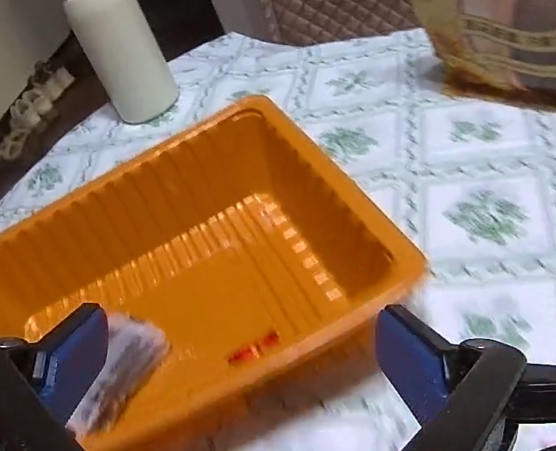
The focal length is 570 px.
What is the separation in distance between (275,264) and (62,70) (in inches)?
94.30

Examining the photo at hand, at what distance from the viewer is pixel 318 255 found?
1.229 feet

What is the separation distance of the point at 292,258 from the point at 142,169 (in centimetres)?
12.3

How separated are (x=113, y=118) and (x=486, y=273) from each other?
42.4 centimetres

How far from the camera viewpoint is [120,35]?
50.5 cm

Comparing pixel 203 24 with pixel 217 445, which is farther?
pixel 203 24

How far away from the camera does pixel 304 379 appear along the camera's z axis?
1.043 feet

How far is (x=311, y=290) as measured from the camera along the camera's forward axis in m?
0.360

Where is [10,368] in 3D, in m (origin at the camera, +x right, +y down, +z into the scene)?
(-0.041, 0.023, 0.083)

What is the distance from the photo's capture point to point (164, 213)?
1.371ft

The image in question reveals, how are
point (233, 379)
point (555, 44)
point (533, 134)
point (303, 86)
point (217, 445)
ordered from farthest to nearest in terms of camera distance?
1. point (303, 86)
2. point (533, 134)
3. point (555, 44)
4. point (217, 445)
5. point (233, 379)

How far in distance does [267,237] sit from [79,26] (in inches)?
10.79

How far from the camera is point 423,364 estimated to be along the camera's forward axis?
108mm

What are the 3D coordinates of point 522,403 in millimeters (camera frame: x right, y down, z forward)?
(39, 29, 86)

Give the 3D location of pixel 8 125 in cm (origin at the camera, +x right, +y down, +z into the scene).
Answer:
(-114.5, -41.4, 226.7)

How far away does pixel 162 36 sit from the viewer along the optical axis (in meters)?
2.496

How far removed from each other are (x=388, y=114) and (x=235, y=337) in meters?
0.220

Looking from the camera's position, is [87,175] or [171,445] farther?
[87,175]

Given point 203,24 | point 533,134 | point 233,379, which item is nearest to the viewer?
point 233,379

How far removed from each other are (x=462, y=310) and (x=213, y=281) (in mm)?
165

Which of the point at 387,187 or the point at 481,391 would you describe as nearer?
the point at 481,391

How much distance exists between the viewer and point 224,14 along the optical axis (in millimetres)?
1417

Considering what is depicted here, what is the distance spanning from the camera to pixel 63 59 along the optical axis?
2535 mm
